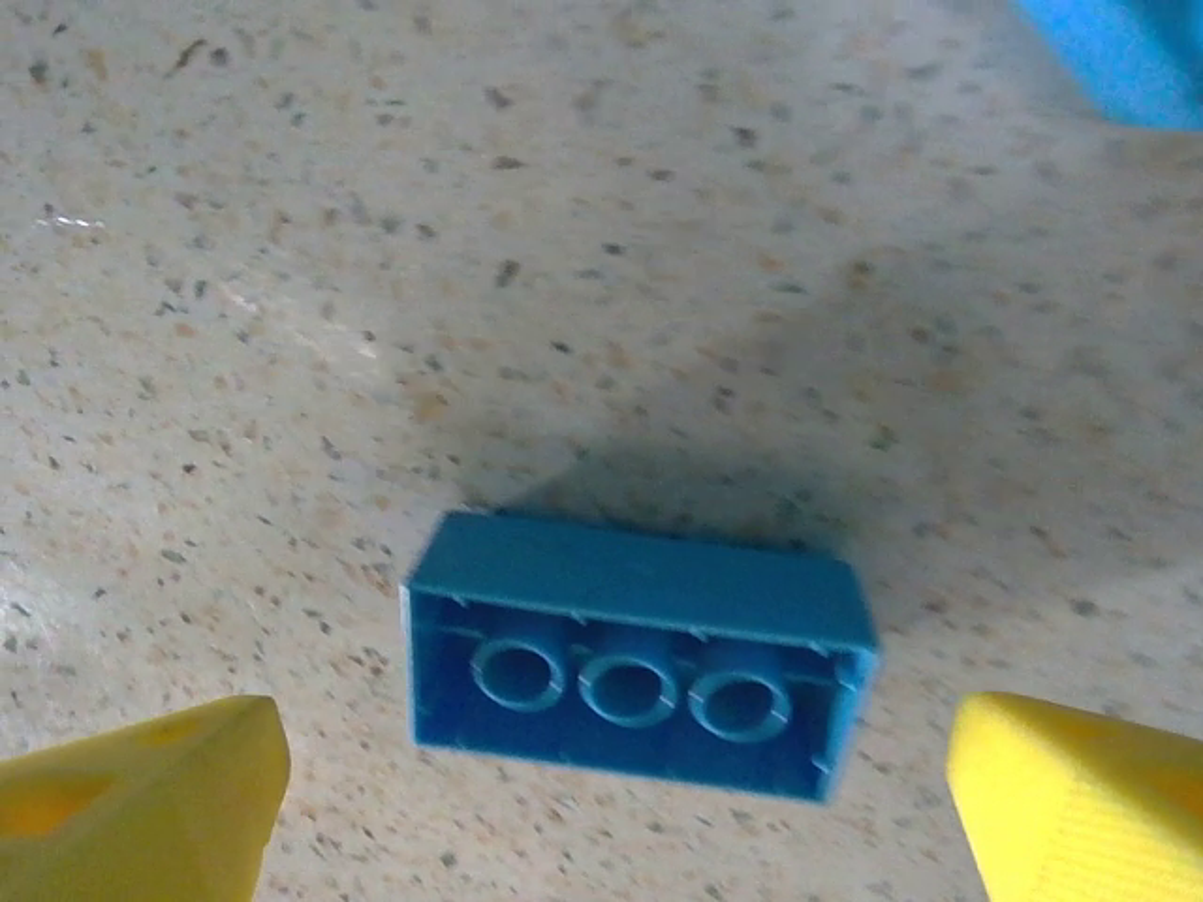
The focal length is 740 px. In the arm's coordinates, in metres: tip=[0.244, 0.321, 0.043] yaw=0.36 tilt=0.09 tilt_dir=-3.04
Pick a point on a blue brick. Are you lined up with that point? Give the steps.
Blue brick: pixel (640, 658)
Going straight down, the gripper lands at: (622, 667)
Error right in the picture ≈ 0.003 m
Error up in the picture ≈ 0.002 m
Picture right, in the arm's axes = (cos(yaw), sin(yaw)) = (cos(0.36), sin(0.36)) = (0.936, 0.352)
Picture up, in the arm's axes = (-sin(yaw), cos(yaw)) = (-0.352, 0.936)
Move = error right * picture right + error up * picture up = 0.003 * (0.936, 0.352) + 0.002 * (-0.352, 0.936) = (0.002, 0.003) m
New position = tip + move = (0.244, 0.321) + (0.002, 0.003) = (0.246, 0.324) m
Length of the move = sqrt(0.002^2 + 0.003^2) = 0.004 m
Lined up (within 0.02 m)? 0.004 < 0.02, so yes
